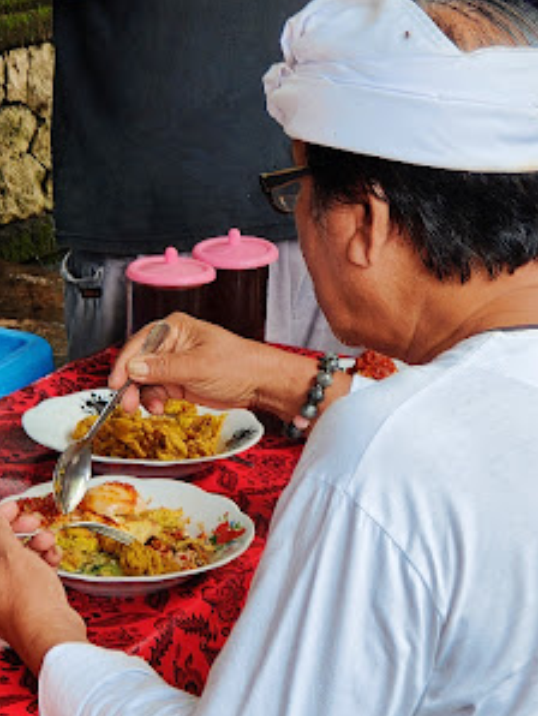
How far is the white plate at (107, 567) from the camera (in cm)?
215.4
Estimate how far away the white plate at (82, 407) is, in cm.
238.9
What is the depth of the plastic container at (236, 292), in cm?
264.3
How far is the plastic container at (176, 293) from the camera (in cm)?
256.4
